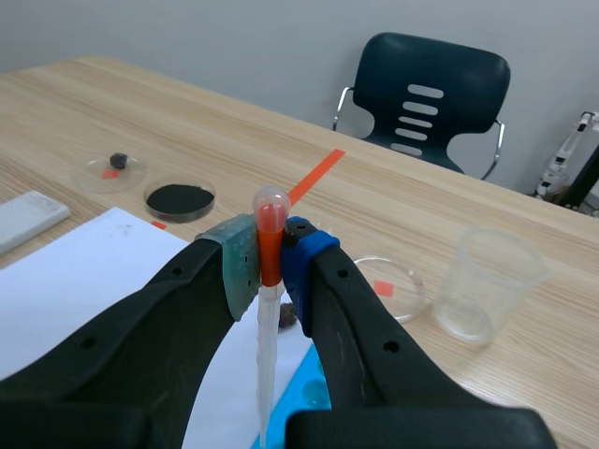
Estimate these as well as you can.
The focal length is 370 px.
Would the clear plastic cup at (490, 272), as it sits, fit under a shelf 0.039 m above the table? no
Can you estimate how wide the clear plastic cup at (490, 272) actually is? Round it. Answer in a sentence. A gripper closing on the clear plastic cup at (490, 272) needs an opening of about 0.07 m.
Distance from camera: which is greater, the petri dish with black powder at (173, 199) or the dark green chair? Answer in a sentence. Of the petri dish with black powder at (173, 199) and the dark green chair, the one sitting further away is the dark green chair.
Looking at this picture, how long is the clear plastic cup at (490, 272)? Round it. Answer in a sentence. A ruler laid along the clear plastic cup at (490, 272) would read about 0.11 m.
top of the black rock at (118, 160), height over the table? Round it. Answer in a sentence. The top of the black rock at (118, 160) is 0.02 m above the table.
